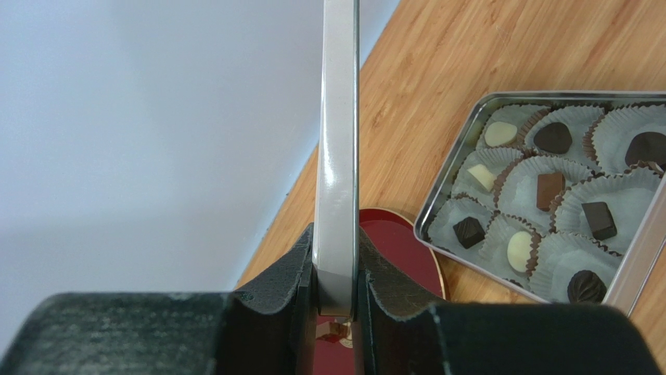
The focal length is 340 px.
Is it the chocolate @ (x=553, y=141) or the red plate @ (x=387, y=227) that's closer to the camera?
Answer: Closer: the chocolate
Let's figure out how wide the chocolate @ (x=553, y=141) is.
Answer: About 3.2 centimetres.
